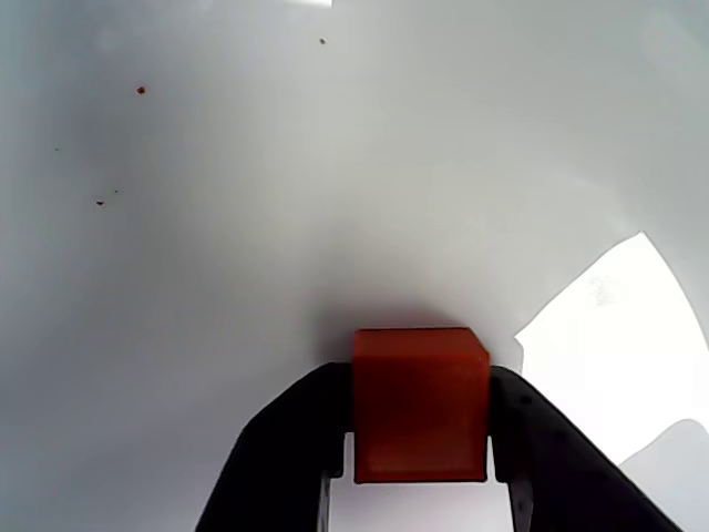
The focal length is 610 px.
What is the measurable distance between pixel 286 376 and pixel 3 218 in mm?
75

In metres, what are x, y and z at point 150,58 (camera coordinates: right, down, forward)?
(-0.050, -0.041, 0.107)

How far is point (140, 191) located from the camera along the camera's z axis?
0.113 m

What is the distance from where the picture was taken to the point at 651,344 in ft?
0.410

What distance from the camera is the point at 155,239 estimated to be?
114 mm

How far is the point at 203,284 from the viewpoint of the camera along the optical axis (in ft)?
0.380

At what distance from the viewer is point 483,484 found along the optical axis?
4.83 inches

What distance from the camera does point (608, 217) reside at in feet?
0.401

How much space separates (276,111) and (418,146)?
0.094ft

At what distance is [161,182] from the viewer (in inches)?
4.45

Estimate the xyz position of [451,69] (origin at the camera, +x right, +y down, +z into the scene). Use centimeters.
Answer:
(1.0, -3.9, 11.6)

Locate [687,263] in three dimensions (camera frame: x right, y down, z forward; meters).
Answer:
(0.066, 0.000, 0.125)

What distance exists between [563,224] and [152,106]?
0.088m

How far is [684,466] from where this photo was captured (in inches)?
5.09

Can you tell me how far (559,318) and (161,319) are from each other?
82 mm

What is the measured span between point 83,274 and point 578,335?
4.17 inches

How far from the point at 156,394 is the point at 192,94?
0.062m

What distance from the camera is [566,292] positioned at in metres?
0.122
